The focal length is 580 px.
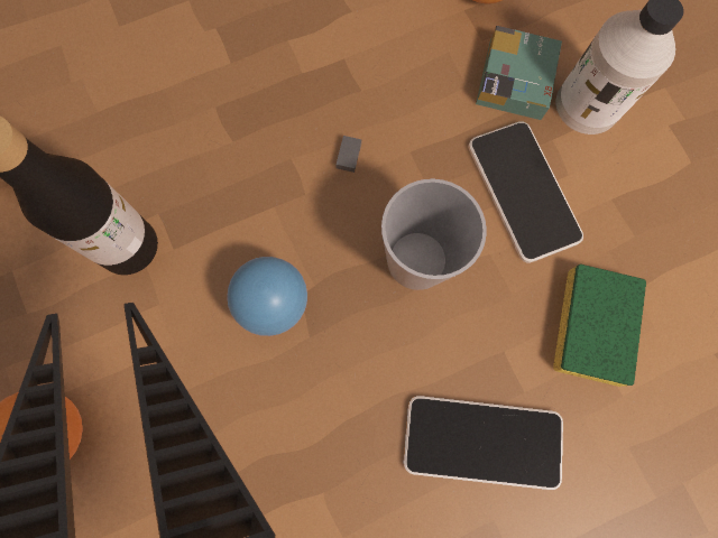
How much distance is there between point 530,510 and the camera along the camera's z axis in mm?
518

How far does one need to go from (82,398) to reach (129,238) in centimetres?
15.9

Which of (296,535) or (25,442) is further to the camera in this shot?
(296,535)

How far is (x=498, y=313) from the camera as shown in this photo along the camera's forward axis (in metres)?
0.560

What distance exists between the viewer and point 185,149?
1.940 feet

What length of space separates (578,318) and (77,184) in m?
0.436

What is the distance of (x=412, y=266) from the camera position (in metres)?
0.565

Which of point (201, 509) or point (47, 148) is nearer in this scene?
point (201, 509)

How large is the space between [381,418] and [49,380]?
0.345 meters

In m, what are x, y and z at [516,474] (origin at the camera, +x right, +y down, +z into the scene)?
(0.142, 0.185, 0.517)

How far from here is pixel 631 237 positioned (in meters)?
0.583

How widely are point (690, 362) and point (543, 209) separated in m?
0.203

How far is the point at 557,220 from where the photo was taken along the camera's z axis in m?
0.577

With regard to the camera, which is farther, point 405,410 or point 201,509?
point 405,410

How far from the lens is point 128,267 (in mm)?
538

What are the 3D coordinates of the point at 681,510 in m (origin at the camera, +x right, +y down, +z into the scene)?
(0.293, 0.219, 0.522)

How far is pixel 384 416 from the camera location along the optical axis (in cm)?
53.4
